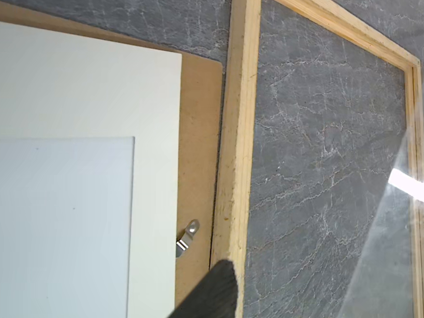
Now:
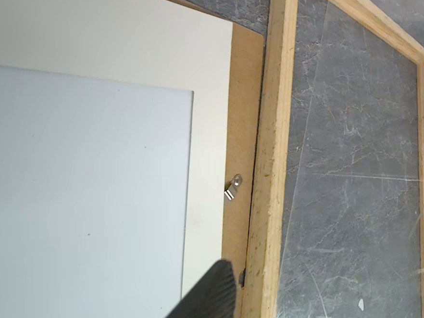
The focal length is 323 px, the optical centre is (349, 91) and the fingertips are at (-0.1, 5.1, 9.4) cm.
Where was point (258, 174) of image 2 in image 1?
[217, 217]
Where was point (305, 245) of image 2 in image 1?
[278, 282]
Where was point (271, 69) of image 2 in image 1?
[231, 99]
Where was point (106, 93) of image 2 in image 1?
[21, 154]
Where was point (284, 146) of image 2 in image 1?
[246, 184]
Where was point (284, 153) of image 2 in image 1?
[246, 192]
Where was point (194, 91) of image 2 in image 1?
[135, 136]
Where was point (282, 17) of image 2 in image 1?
[242, 42]
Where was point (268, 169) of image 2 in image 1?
[227, 211]
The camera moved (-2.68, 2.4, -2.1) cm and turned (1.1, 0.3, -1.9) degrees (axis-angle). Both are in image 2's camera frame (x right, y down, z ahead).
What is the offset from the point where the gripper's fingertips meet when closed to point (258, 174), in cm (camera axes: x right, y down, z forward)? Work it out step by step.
In image 1: (217, 217)
Lens distortion: small
Corrected for the turn = (217, 217) rotated by (-1.1, -0.3, 1.9) degrees = (210, 220)
Disparity in x = 210 − 258 = -48 px
Pixels from centre = 210 − 349 = -139 px
Depth = (focal length × move right − pixels from centre × move ahead) / disparity = (323 × (-2.68) − (-139) × (-2.1)) / (-48) = (-865.64 − 291.9) / (-48) = -1157.54 / (-48) = 24.1 cm
Right of the camera ≈ -6.9 cm
Down from the camera ≈ 5.9 cm
From the fingertips = (right, down, depth) − fingertips = (-6.9, 5.9, 24.1) − (-0.1, 5.1, 9.4) = (-6.8, 0.8, 14.7) cm
Would the fingertips close on that exact spot? no
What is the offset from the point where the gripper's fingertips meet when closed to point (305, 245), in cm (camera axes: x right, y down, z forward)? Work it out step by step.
In image 1: (278, 282)
Lens distortion: small
Corrected for the turn = (278, 282) rotated by (-1.1, -0.3, 1.9) degrees = (269, 288)
Disparity in y = 288 − 245 = 43 px
Pixels from centre = 288 − 91 = 197 px
Depth = (focal length × move down − pixels from centre × move ahead) / disparity = (323 × 2.4 − 197 × (-2.1)) / 43 = (775.2 − (-413.7)) / 43 = 1188.9 / 43 = 27.6 cm
Right of the camera ≈ -3.8 cm
Down from the camera ≈ 12.4 cm
From the fingertips = (right, down, depth) − fingertips = (-3.8, 12.4, 27.6) − (-0.1, 5.1, 9.4) = (-3.7, 7.3, 18.2) cm
Would the fingertips close on that exact spot? no
